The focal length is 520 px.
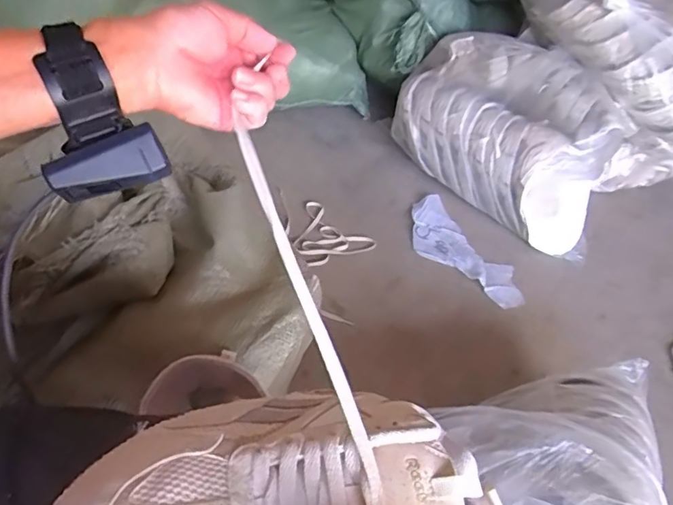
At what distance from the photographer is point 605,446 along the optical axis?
537 millimetres

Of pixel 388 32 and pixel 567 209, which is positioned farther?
pixel 388 32

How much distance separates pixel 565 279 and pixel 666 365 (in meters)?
0.22

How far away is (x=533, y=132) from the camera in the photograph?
954mm

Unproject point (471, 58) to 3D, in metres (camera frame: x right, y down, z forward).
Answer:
(0.279, -0.403, 1.074)

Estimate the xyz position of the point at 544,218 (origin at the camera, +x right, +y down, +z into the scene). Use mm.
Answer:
(405, -67, 1008)

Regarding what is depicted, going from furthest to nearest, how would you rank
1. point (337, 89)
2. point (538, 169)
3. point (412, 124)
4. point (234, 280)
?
point (337, 89) → point (412, 124) → point (538, 169) → point (234, 280)

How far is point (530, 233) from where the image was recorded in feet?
3.32

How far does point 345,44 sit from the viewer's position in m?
1.29

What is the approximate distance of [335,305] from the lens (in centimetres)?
87.5

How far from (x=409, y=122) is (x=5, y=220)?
79.6 centimetres

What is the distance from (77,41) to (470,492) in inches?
13.06

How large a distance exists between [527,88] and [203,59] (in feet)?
2.56

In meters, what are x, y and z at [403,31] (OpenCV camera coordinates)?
(0.151, -0.499, 1.170)

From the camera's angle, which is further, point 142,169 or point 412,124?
point 412,124

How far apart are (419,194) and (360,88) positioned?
36.5cm

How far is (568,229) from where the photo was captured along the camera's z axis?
40.96 inches

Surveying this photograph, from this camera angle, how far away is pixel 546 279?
0.98 metres

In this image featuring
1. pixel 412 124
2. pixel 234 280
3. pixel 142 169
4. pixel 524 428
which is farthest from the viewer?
pixel 412 124

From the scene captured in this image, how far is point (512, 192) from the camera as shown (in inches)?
37.99

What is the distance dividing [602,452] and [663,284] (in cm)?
59.3

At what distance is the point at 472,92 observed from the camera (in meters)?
1.06

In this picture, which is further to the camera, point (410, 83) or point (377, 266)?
point (410, 83)
